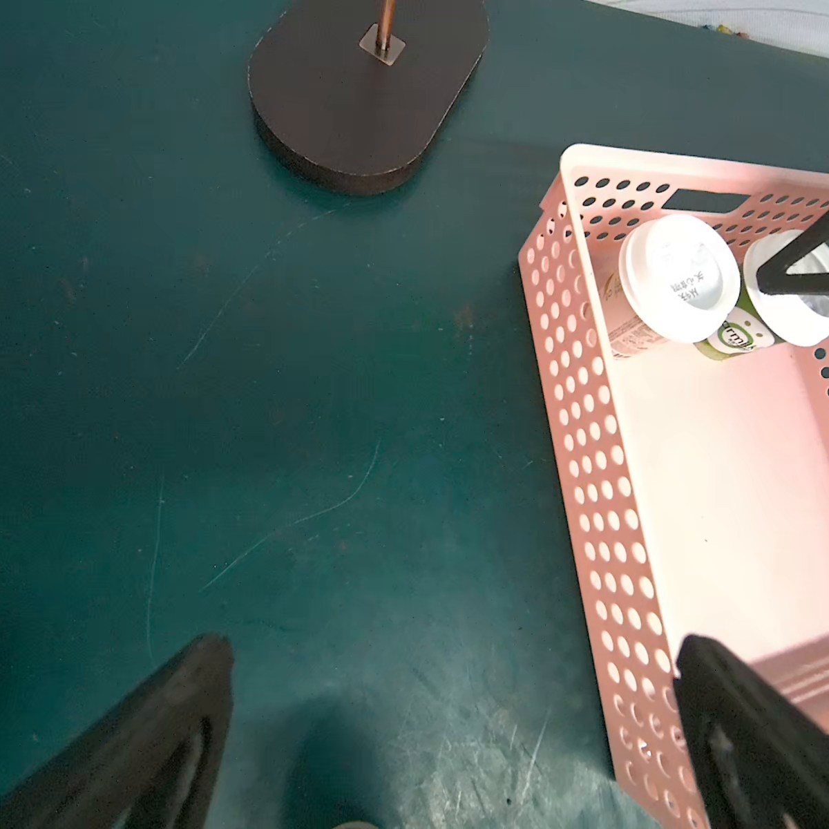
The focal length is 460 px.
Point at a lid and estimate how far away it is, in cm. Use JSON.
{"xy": [678, 263], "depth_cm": 26.8}
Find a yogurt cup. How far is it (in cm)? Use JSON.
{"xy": [769, 318], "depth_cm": 28.4}
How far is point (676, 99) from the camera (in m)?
0.421
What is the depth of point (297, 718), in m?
0.220
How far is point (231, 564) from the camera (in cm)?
22.9
